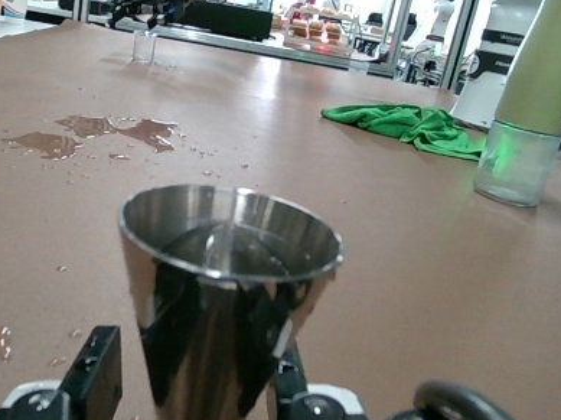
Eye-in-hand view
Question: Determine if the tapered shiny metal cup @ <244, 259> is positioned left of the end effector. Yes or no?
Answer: no

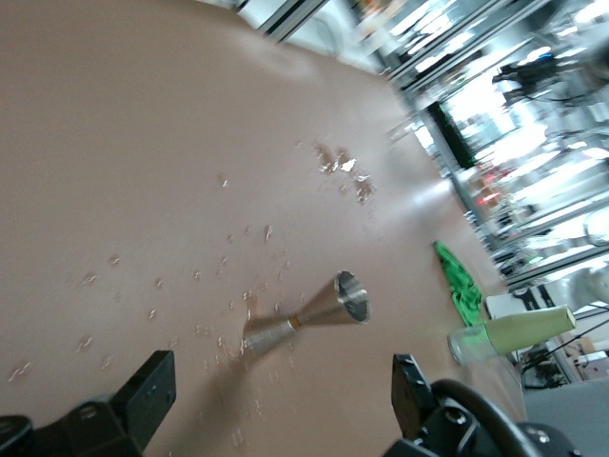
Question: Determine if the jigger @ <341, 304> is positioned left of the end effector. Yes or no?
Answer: no

